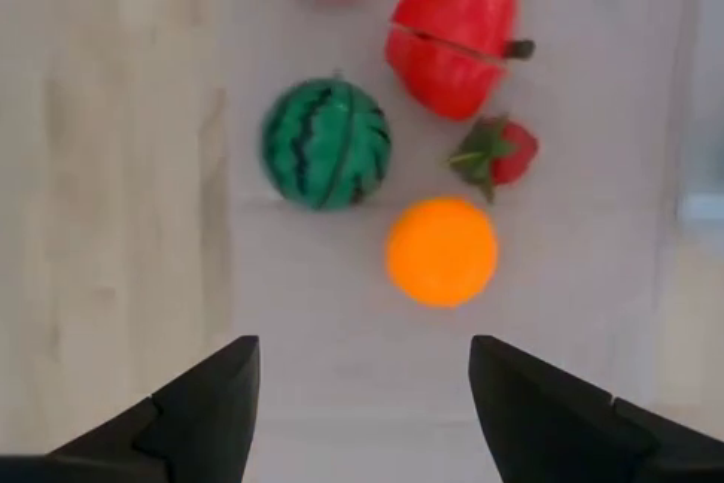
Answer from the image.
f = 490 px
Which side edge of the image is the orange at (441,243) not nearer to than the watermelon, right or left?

Left

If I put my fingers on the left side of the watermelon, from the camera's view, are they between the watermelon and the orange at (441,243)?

No

